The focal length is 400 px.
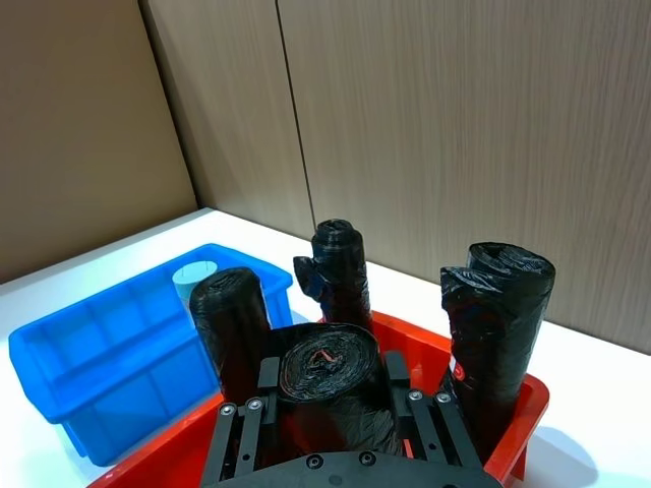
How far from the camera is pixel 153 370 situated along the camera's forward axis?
335 mm

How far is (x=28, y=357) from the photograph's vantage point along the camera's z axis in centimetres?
36.0

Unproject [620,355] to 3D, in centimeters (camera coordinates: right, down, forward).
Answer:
(26.8, 10.0, 35.8)

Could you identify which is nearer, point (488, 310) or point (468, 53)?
point (488, 310)

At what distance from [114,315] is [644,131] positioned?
53.6 centimetres

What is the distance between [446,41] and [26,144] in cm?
72.5

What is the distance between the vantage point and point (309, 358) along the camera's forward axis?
0.495ft

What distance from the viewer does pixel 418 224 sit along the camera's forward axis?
490 mm

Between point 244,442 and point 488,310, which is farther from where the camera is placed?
point 488,310

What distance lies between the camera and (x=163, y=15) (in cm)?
73.6

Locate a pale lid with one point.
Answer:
(198, 275)

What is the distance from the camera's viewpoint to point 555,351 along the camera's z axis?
1.233 feet

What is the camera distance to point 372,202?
53.4 cm

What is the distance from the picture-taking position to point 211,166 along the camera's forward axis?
33.13 inches

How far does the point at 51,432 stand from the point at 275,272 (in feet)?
0.842

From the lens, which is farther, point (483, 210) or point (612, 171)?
point (483, 210)

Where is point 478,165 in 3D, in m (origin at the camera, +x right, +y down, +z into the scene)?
(0.156, -0.080, 0.402)

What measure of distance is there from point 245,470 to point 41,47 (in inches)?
33.15
